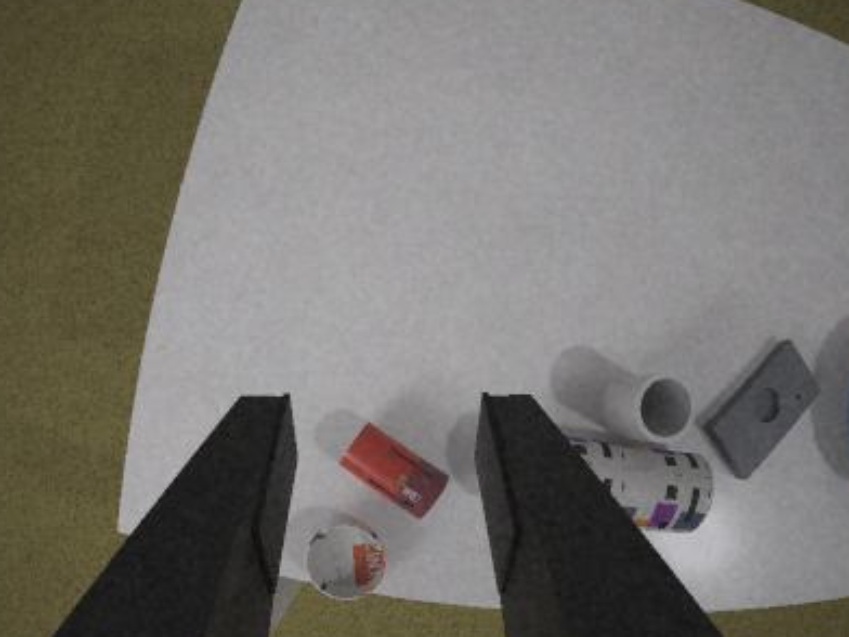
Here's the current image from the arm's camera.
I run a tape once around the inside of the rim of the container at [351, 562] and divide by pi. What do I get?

5 cm

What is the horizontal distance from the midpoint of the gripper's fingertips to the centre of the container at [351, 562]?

10 cm

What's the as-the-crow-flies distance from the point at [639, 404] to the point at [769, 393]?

14 cm

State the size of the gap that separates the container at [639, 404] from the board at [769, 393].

4 cm

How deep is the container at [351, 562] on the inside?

2 cm

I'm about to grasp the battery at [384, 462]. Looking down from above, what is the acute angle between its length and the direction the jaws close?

35°

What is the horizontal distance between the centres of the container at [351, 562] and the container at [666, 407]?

21 cm

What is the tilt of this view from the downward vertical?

9°

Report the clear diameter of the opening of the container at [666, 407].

3 cm

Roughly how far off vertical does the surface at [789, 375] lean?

90°

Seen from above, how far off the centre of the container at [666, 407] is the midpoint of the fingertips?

16 cm

